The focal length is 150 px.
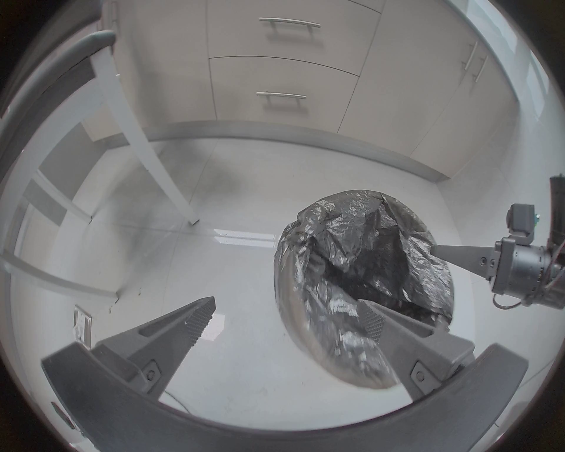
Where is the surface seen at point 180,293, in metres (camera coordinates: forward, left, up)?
(0.311, 0.248, -0.165)

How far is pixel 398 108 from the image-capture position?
0.381 m

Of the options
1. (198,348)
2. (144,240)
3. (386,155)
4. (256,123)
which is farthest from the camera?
(386,155)

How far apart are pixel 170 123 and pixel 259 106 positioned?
42.5 centimetres

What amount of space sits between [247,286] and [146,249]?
312 millimetres

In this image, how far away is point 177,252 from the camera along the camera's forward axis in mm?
354

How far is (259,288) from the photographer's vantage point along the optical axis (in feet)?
1.140

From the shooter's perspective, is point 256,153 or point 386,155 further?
point 386,155

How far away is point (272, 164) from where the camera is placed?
0.547m

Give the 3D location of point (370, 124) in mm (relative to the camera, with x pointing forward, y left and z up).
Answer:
(467, -335, 387)

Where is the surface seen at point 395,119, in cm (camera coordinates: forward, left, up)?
(42.0, -42.6, 40.4)

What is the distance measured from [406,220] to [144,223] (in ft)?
2.085

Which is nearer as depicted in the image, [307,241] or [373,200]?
[307,241]

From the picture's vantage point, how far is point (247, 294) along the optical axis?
13.29 inches

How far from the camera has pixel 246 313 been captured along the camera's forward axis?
0.318 metres

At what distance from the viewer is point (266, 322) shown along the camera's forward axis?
31.4 cm

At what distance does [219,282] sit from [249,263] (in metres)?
0.088

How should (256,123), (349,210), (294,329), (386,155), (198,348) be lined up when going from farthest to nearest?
(386,155) > (256,123) > (198,348) > (349,210) > (294,329)

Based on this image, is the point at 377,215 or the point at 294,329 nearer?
the point at 294,329

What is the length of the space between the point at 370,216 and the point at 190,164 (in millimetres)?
612

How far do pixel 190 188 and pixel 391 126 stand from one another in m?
0.777

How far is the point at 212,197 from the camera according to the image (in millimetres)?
449

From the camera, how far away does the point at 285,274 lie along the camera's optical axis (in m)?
0.135
